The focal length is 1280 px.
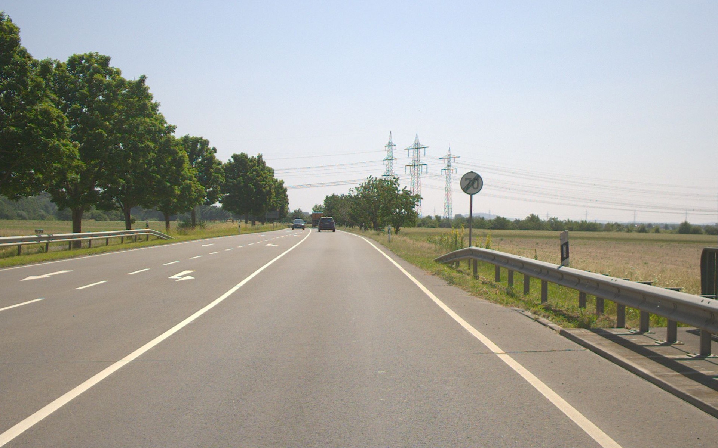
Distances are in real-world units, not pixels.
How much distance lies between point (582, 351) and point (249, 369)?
13.1 ft

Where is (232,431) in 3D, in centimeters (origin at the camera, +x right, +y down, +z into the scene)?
(-84, 143, 867)

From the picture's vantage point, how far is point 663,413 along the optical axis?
960 cm

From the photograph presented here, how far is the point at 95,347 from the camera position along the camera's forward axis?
14.5 m

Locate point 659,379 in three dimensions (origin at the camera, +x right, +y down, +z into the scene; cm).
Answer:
(266, 140, 1124)

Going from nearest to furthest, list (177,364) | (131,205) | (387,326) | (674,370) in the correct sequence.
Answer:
(674,370) → (177,364) → (387,326) → (131,205)

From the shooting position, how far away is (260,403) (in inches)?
394

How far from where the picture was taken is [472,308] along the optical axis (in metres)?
20.7

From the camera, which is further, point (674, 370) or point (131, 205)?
point (131, 205)

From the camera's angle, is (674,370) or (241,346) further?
(241,346)

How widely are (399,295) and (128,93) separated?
1591 inches

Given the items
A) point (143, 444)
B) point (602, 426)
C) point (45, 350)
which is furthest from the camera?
point (45, 350)

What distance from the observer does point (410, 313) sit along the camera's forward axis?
773 inches

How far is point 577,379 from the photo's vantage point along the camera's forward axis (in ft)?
38.0

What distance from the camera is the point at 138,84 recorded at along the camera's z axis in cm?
6241

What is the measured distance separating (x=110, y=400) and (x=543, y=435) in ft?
11.7

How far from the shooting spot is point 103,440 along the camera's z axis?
8382 millimetres

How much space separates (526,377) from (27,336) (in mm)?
6877

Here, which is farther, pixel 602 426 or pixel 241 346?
pixel 241 346

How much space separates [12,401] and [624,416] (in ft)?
15.5

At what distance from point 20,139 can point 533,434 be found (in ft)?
137

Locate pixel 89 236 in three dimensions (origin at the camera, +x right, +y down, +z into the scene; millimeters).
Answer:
(-11020, 702, 52914)

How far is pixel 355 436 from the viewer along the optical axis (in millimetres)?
8560
